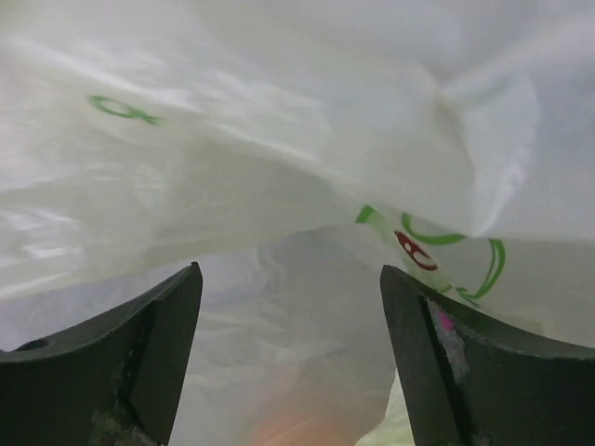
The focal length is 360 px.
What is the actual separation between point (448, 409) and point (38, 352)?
3.43 inches

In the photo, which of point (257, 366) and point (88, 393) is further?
point (257, 366)

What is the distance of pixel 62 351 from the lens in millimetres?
67

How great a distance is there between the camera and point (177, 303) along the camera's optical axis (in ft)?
0.38

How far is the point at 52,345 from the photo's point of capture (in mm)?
74

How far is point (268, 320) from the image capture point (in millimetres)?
221

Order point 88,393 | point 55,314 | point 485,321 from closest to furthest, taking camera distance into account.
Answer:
point 88,393 → point 485,321 → point 55,314

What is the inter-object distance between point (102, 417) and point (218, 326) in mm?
148

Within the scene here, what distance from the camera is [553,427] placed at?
0.06 m

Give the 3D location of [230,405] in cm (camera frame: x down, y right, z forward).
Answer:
(10.4, -3.8, 20.7)

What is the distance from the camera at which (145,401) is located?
0.09 metres

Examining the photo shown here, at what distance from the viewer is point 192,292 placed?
0.444 ft

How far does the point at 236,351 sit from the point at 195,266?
95mm

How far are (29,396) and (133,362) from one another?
34mm

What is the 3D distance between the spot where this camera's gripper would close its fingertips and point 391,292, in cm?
4.1

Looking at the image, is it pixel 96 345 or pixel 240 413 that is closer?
pixel 96 345

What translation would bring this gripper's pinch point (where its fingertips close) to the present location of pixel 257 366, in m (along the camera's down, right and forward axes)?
(0.064, -0.021, 0.067)

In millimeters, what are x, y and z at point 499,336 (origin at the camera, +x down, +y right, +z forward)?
(24, 43, 76)

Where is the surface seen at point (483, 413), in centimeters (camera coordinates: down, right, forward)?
(3.7, 3.6, 7.0)

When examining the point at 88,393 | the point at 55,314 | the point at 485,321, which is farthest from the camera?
the point at 55,314

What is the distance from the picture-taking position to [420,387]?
0.10 m

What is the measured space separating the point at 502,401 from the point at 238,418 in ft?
0.57

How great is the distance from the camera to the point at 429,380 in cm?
9.7

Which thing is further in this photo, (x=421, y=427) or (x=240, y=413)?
(x=240, y=413)

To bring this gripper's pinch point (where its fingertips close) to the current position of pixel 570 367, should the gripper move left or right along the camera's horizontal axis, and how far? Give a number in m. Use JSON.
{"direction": "right", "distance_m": 0.038}

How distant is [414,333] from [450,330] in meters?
0.03

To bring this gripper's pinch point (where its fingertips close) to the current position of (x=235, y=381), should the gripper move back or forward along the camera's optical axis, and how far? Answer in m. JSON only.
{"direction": "forward", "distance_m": 0.065}
